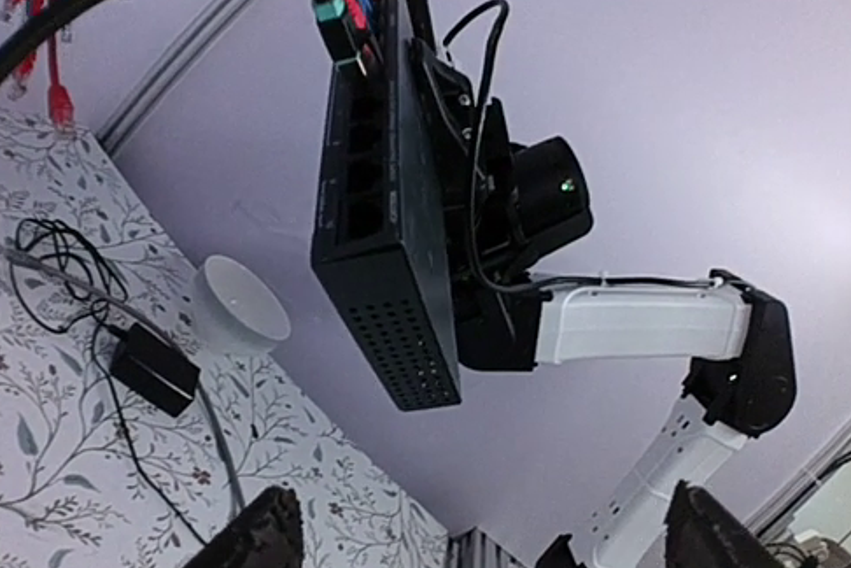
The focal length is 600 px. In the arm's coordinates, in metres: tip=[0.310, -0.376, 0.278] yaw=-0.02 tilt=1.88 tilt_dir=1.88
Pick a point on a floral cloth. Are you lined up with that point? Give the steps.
Floral cloth: pixel (51, 533)
Spot straight below the gripper: below the image
Gap right in the image ≈ -0.082 m
Gap up in the image ≈ 0.154 m
Image right, in the arm's axes = (cos(yaw), sin(yaw)) = (cos(-0.02), sin(-0.02)) = (1.000, -0.020)
Image up, in the arm's axes = (-sin(yaw), cos(yaw)) = (0.020, 1.000)
Move = gap right × image right + gap up × image up = -0.082 × (1.000, -0.020) + 0.154 × (0.020, 1.000) = (-0.079, 0.156) m
Goal = tip + move = (0.310, -0.376) + (-0.079, 0.156) = (0.231, -0.220) m
Length of the move = √((-0.079)² + 0.156²) = 0.175 m
Lined up (within 0.02 m)? 0.175 ≥ 0.02, so no
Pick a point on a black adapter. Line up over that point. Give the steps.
Black adapter: pixel (147, 365)
Spot straight below the gripper: below the image
Gap right in the image ≈ -0.141 m
Gap up in the image ≈ 0.320 m
Image right, in the arm's axes = (cos(yaw), sin(yaw)) = (cos(-0.02), sin(-0.02)) = (1.000, -0.020)
Image up, in the arm's axes = (-sin(yaw), cos(yaw)) = (0.020, 1.000)
Move = gap right × image right + gap up × image up = -0.141 × (1.000, -0.020) + 0.320 × (0.020, 1.000) = (-0.135, 0.323) m
Goal = tip + move = (0.310, -0.376) + (-0.135, 0.323) = (0.175, -0.053) m
Length of the move = √((-0.135)² + 0.323²) = 0.350 m
Lined up before moving (within 0.02 m)? 0.350 ≥ 0.02, so no
